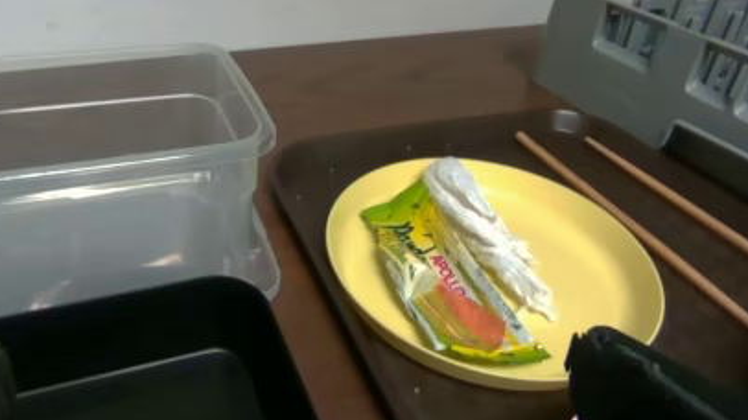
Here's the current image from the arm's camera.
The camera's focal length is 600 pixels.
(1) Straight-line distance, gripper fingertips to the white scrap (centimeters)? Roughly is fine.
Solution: 28 centimetres
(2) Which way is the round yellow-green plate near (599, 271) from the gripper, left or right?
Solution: Right
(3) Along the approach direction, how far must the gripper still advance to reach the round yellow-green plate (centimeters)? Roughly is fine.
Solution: 21 centimetres
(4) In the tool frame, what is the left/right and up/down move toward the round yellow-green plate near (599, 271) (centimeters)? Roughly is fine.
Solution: 19 centimetres right; 15 centimetres down
